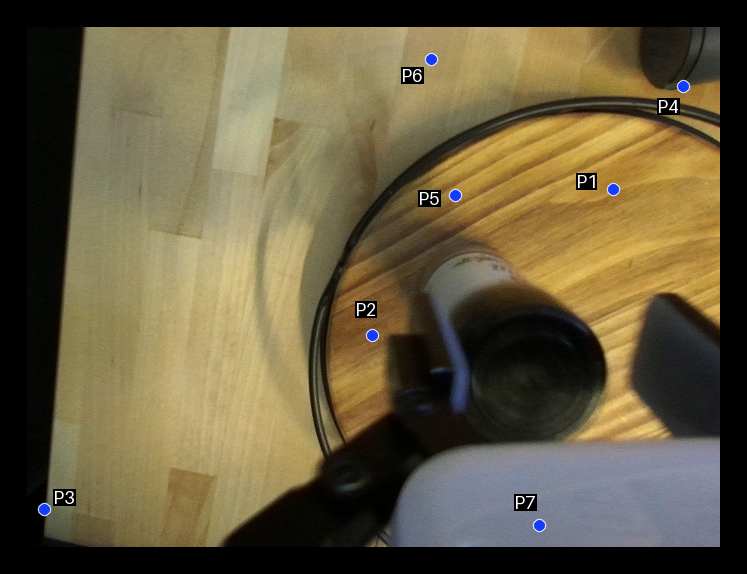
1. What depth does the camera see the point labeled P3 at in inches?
12.8 in
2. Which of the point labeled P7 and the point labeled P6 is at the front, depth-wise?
the point labeled P7
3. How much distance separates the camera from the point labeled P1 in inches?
9.9 in
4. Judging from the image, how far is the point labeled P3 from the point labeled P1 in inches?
14.8 in
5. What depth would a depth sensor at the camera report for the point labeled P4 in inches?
10.5 in
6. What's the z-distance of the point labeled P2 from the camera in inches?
10.4 in
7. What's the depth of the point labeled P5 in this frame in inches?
9.9 in
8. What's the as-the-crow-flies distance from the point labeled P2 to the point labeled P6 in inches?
5.3 in
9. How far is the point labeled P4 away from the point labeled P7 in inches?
10.3 in
